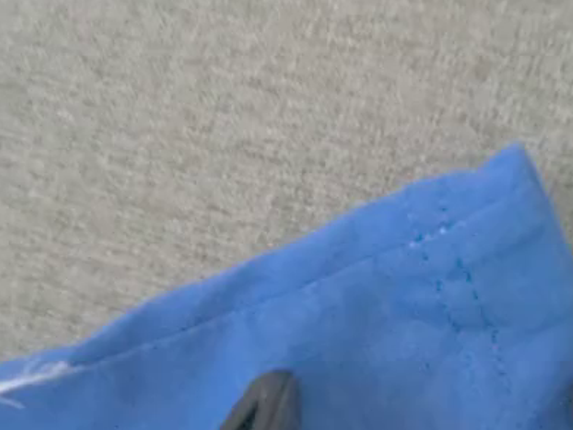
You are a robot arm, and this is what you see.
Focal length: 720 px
> Give me the range from the camera to pixel (343, 88).
A) 27.2 centimeters
B) 12.4 centimeters
B
> Can you tell how far pixel (219, 295) is from the camera?
A) 3.4 centimeters
B) 11.9 centimeters
C) 6.3 centimeters
D) 22.4 centimeters
B
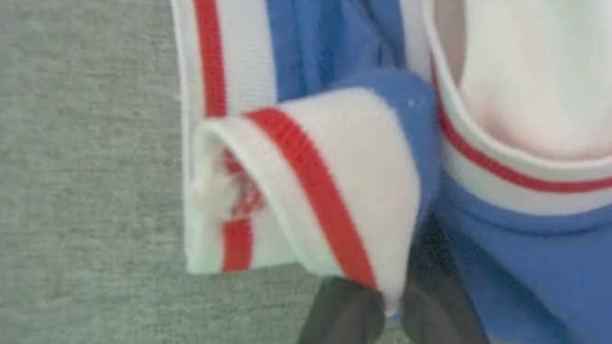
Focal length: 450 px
> Give me the range from the camera to pixel (100, 210).
A) 10.6 centimeters
B) 22.6 centimeters
C) 103.6 centimeters
D) 48.4 centimeters
A
> Can you tell how far pixel (14, 252) is from the camera?
A) 4.8 centimeters
B) 10.4 centimeters
B
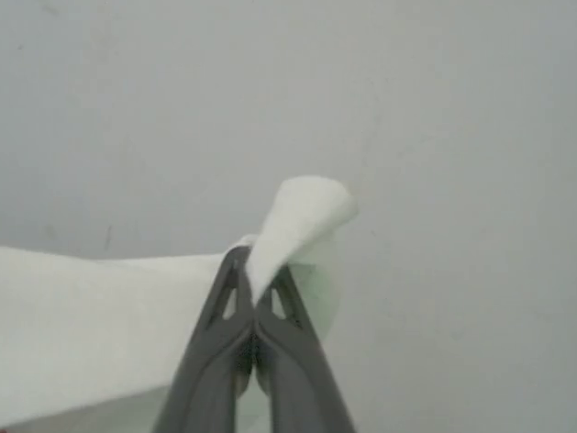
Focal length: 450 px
> Give me the range from the camera to pixel (449, 152).
A) 18.5 centimeters
B) 36.9 centimeters
B
> Can you tell how far pixel (225, 119) is from the camera?
A) 143.5 centimeters
B) 277.8 centimeters
C) 74.1 centimeters
D) 38.3 centimeters
D
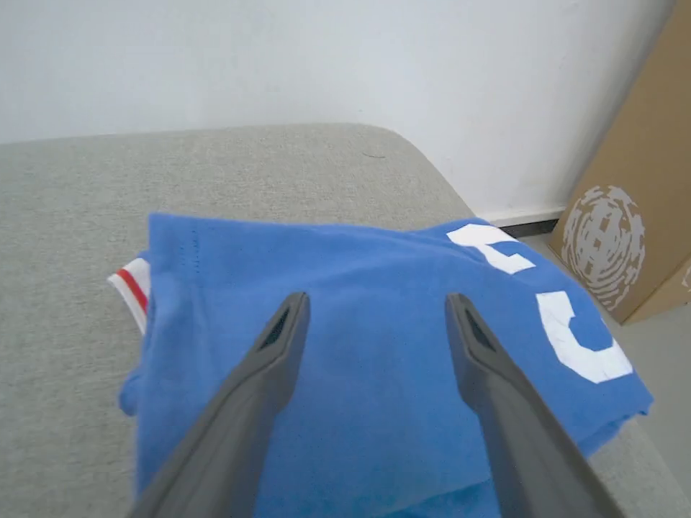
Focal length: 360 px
> Give me the range from the camera to pixel (675, 126).
A) 30.5 centimeters
B) 13.0 centimeters
C) 19.9 centimeters
D) 46.7 centimeters
D
> Can you tell how far pixel (391, 96) is from the camera?
A) 29.2 centimeters
B) 52.3 centimeters
B
